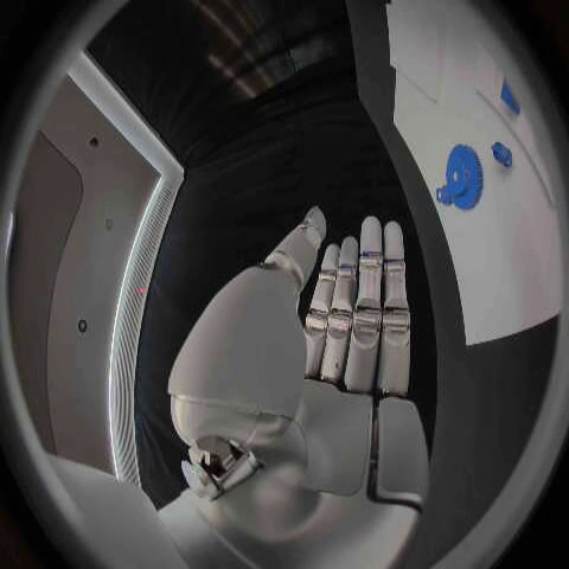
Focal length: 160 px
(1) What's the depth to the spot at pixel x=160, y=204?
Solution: 127.7 centimetres
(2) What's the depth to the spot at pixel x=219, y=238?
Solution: 95.4 centimetres
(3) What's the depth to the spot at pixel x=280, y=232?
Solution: 79.6 centimetres
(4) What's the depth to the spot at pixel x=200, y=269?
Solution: 95.2 centimetres
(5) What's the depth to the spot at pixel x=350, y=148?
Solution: 77.1 centimetres
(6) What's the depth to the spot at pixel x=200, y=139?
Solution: 128.8 centimetres
